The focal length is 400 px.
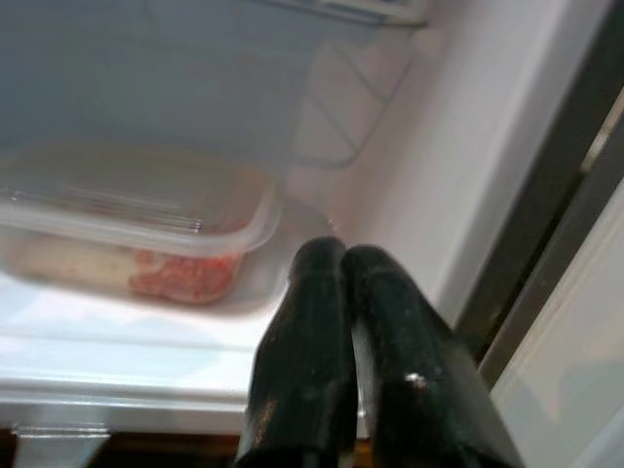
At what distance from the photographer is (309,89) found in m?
0.335

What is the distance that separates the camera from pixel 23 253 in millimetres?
246

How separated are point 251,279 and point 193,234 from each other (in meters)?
0.073

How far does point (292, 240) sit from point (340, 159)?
0.087 metres

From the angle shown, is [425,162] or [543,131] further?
[425,162]

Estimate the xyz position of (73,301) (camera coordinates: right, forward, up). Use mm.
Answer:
(-143, 237, -45)

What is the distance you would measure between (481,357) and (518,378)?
0.084ft

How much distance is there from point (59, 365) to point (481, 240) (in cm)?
21.3

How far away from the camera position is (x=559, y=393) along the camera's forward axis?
0.122 metres

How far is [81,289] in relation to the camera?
247mm

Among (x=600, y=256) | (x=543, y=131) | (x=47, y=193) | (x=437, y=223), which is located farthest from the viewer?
(x=47, y=193)

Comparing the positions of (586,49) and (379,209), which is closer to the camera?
(586,49)

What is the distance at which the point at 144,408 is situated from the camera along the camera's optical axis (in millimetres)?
204

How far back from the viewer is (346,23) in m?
0.304

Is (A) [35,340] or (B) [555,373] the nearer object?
(B) [555,373]

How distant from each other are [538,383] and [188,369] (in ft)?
0.546

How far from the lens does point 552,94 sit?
134 millimetres

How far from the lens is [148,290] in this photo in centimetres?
25.2

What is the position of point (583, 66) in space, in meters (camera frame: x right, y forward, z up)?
(0.087, 0.124, 0.051)

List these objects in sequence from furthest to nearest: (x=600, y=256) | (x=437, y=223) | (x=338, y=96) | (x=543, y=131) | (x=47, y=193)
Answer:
(x=338, y=96), (x=47, y=193), (x=437, y=223), (x=543, y=131), (x=600, y=256)

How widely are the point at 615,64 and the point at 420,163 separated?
103mm

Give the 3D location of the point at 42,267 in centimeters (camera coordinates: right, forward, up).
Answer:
(-17.1, 25.0, -2.6)

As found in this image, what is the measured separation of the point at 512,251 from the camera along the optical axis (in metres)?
0.149
